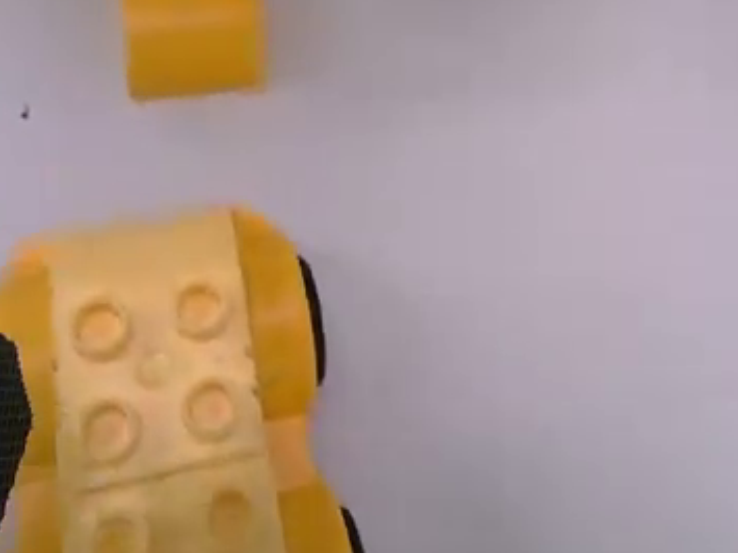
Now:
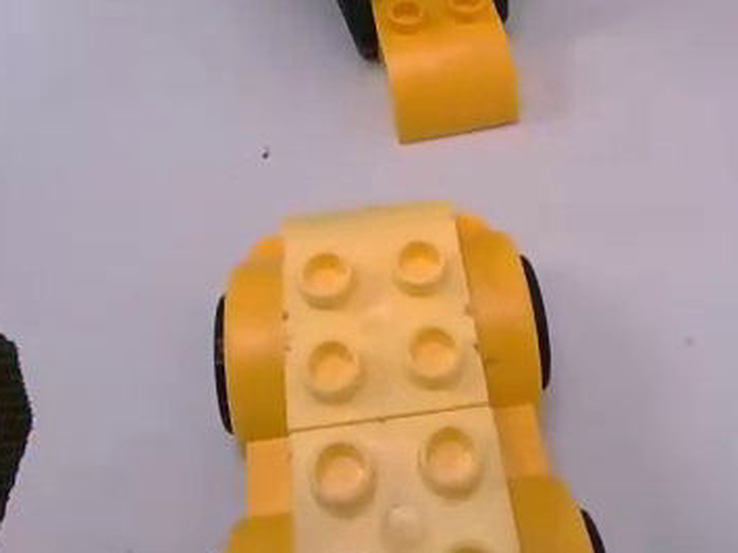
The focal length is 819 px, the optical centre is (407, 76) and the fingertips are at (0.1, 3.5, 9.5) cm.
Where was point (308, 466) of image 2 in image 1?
[81, 540]
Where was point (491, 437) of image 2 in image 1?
[267, 483]
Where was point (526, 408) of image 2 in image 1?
[299, 419]
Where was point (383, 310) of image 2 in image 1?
[160, 359]
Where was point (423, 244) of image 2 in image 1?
[202, 285]
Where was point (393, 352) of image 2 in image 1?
[171, 404]
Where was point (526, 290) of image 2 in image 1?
[304, 295]
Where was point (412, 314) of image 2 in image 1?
[191, 365]
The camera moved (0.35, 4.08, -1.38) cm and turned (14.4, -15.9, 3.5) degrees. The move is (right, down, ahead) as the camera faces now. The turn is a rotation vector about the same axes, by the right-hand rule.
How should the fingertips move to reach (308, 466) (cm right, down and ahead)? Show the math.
Match in image 1: (81, 540)
Lens distortion: small
Without the rotation = (81, 540) rotated by (-14.4, 15.9, -3.5) degrees = (325, 831)
Shift in y = 831 - 466 = 365 px
Pixels from centre = 831 - 76 = 755 px
Depth = (focal length × move down - pixels from centre × move ahead) / shift = (819 × 4.08 - 755 × (-1.38)) / 365 = (3341.52 - (-1041.9)) / 365 = 4383.42 / 365 = 12.0 cm
Right of the camera = (x - centre x) × depth / focal length = (308 - 407) × 12.0 / 819 = -1.5 cm
Down from the camera = (y - centre y) × depth / focal length = (466 - 76) × 12.0 / 819 = 5.7 cm
Offset = (right, down, depth) - fingertips = (-1.5, 5.7, 12.0) - (0.1, 3.5, 9.5) = (-1.6, 2.2, 2.5) cm
Between the fingers? no
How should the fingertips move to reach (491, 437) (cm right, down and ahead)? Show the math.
Match in image 1: (267, 483)
Lens distortion: small
Without the rotation = (267, 483) rotated by (-14.4, 15.9, -3.5) degrees = (529, 783)
Shift in y = 783 - 437 = 346 px
Pixels from centre = 783 - 76 = 707 px
Depth = (focal length × move down - pixels from centre × move ahead) / shift = (819 × 4.08 - 707 × (-1.38)) / 346 = (3341.52 - (-975.66)) / 346 = 4317.18 / 346 = 12.5 cm
Right of the camera = (x - centre x) × depth / focal length = (491 - 407) × 12.5 / 819 = 1.3 cm
Down from the camera = (y - centre y) × depth / focal length = (437 - 76) × 12.5 / 819 = 5.5 cm
Offset = (right, down, depth) - fingertips = (1.3, 5.5, 12.5) - (0.1, 3.5, 9.5) = (1.2, 2.0, 3.0) cm
Between the fingers? no
